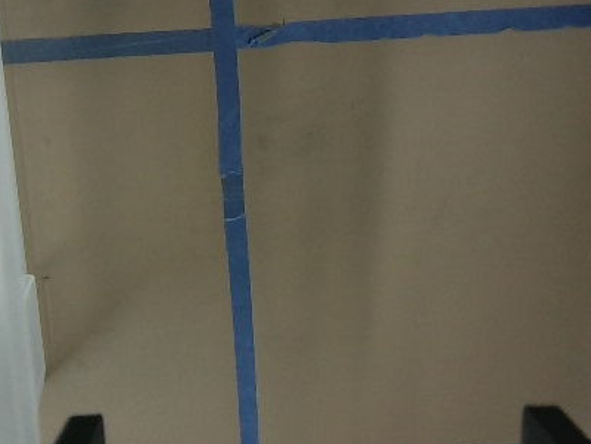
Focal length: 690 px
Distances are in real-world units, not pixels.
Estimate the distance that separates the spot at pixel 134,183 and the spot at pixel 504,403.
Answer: 23.0 cm
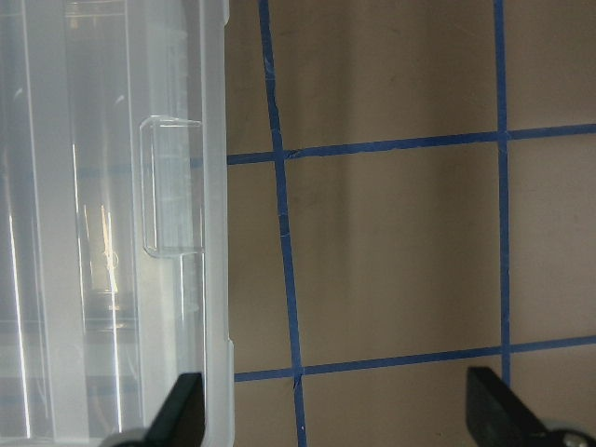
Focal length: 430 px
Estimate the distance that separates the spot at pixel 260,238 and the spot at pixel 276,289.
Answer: 5.7 cm
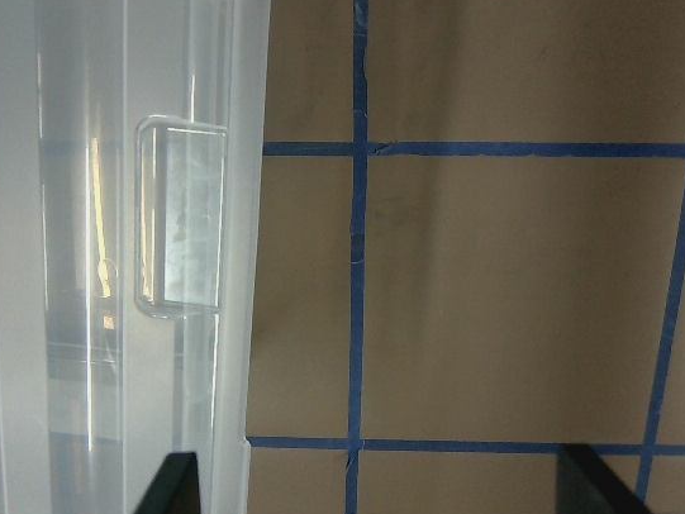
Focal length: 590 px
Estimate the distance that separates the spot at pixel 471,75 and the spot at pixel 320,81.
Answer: 10.4 cm
